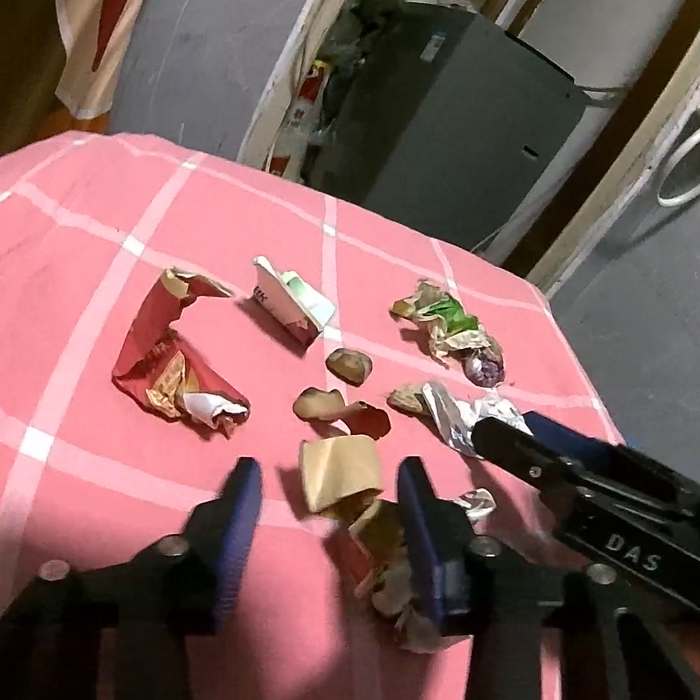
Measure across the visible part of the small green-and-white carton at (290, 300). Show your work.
Actual span ≈ 4.1 cm
Edge pixels: (253, 265), (323, 330)
Span in pixels = sqrt((323 - 253)^2 + (330 - 265)^2) = 96 px
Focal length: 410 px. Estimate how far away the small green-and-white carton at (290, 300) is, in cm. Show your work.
Distance = focal length * actual span / span in pixels = 410 * 4.1 / 96 = 17.5 cm
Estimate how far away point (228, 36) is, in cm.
41.3
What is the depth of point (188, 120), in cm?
50.2
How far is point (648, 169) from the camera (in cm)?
60.6
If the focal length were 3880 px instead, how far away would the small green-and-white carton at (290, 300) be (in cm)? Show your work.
Distance = focal length * actual span / span in pixels = 3880 * 4.1 / 96 = 165.7 cm
